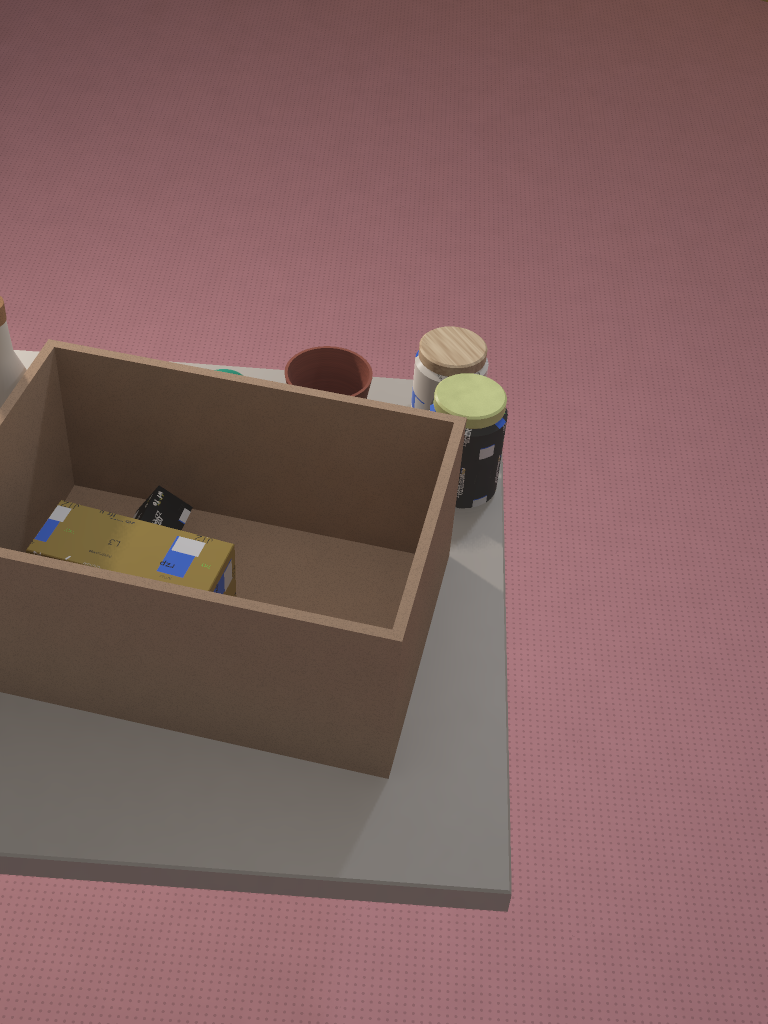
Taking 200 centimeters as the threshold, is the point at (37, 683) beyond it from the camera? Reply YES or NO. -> NO
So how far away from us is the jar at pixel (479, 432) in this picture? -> Approximately 122.9 centimeters.
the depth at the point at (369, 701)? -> 100.6 centimeters or so.
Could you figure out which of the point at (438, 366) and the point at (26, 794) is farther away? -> My answer is the point at (438, 366).
